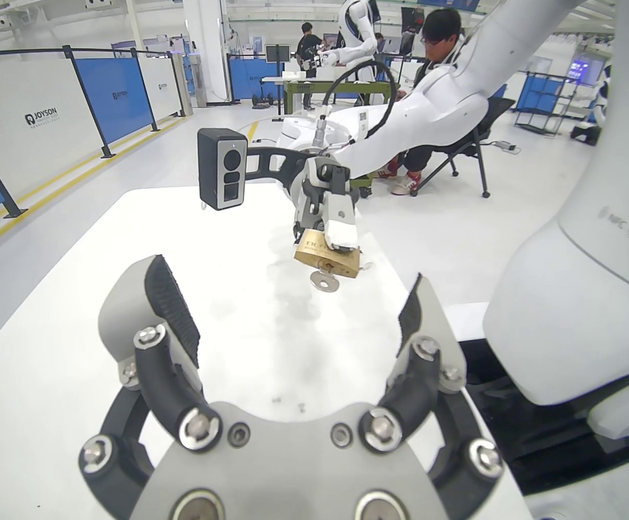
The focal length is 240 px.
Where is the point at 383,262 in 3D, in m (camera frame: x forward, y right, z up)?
(0.432, 0.120, -0.004)

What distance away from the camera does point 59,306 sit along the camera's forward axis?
30.8 cm

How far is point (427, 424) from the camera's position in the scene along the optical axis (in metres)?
0.235

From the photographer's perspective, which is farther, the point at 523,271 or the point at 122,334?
the point at 523,271

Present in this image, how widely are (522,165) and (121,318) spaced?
4.075 m

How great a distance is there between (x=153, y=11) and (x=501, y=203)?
20.761ft

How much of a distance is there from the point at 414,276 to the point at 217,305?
1.215 metres

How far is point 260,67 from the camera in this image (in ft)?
14.581

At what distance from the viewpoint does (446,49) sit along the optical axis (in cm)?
157.1

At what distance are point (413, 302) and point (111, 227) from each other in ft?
1.962

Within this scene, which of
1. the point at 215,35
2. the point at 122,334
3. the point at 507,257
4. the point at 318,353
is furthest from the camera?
the point at 215,35

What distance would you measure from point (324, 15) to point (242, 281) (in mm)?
5996

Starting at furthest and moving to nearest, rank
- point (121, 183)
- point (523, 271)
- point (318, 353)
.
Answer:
point (121, 183), point (523, 271), point (318, 353)

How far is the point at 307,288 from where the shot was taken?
37.1 cm

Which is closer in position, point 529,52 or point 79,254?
point 529,52

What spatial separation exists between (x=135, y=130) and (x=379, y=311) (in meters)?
4.021

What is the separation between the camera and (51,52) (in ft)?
5.825

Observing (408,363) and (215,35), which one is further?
(215,35)

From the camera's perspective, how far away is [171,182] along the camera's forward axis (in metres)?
2.115

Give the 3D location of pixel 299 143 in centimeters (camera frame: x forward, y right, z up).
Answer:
(29.3, -1.9, 14.0)

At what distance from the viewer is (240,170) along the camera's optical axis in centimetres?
22.0

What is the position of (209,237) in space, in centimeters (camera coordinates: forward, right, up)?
(45.9, -20.3, 4.3)

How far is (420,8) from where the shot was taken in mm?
4264
